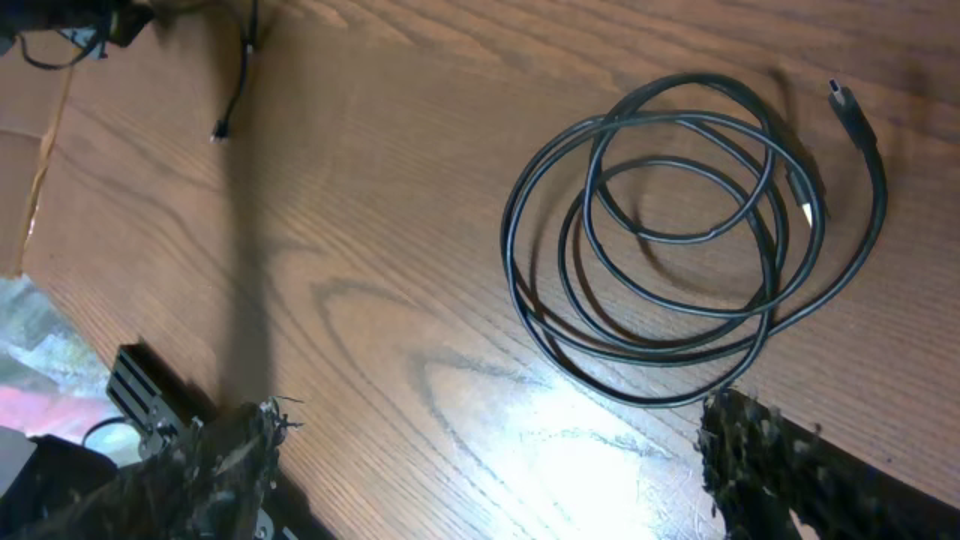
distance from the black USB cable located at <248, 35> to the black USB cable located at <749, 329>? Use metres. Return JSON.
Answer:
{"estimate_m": 0.507}
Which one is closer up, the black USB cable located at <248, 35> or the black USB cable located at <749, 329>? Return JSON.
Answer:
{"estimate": "black USB cable located at <749, 329>"}
